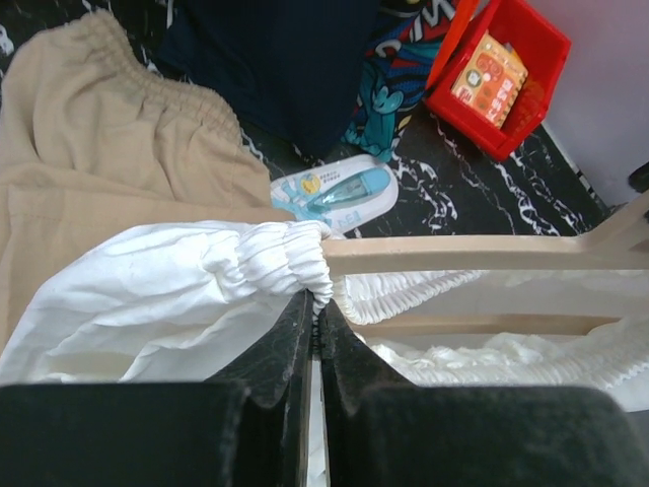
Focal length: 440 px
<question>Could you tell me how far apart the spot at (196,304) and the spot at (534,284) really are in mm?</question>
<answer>143</answer>
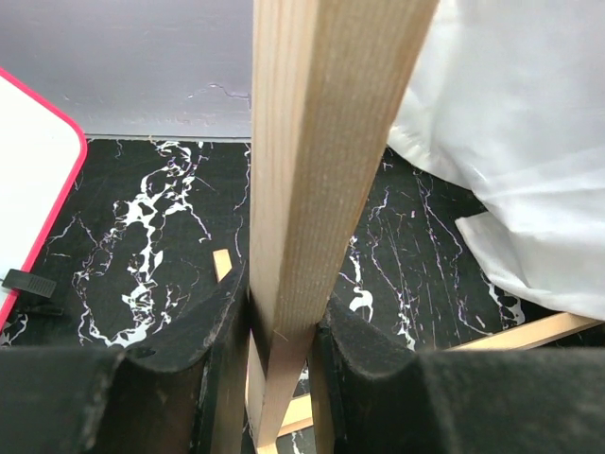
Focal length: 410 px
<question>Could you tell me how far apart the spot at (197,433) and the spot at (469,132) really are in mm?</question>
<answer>368</answer>
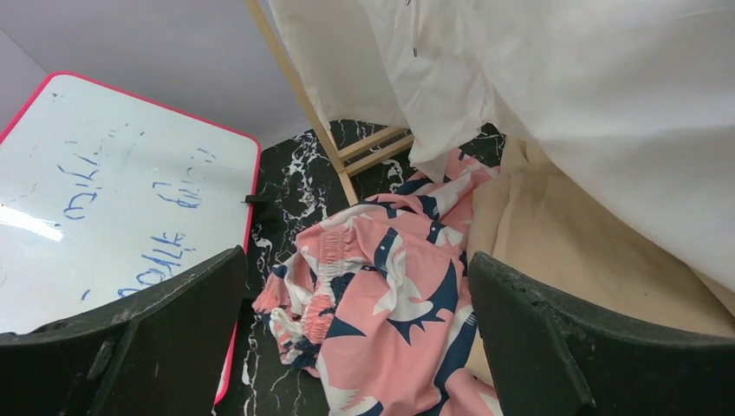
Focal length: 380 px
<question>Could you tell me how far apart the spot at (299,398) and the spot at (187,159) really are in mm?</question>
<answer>366</answer>
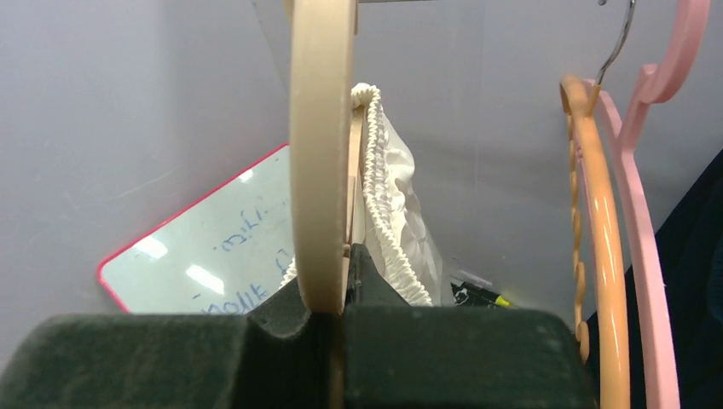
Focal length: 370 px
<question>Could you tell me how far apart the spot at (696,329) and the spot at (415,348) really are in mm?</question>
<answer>438</answer>
